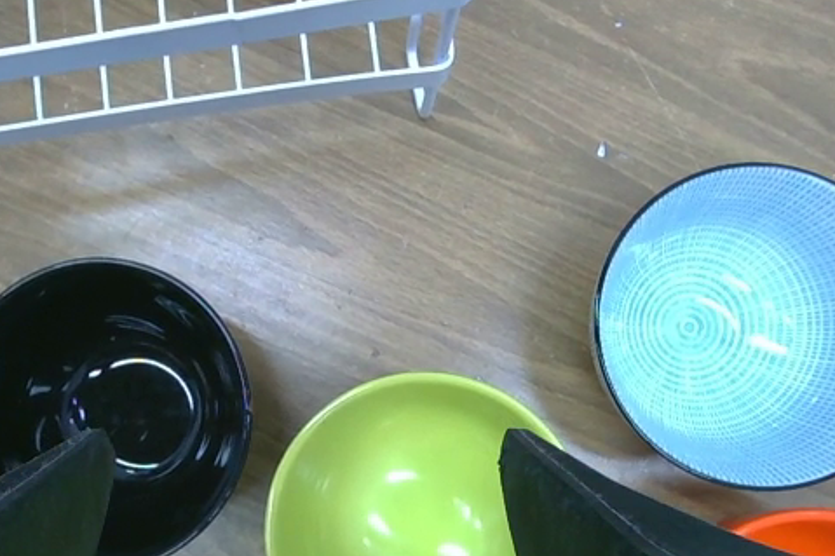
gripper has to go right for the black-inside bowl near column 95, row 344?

no

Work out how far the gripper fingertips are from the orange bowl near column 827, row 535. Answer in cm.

around 20.7 cm

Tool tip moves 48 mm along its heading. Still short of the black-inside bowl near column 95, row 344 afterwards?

yes

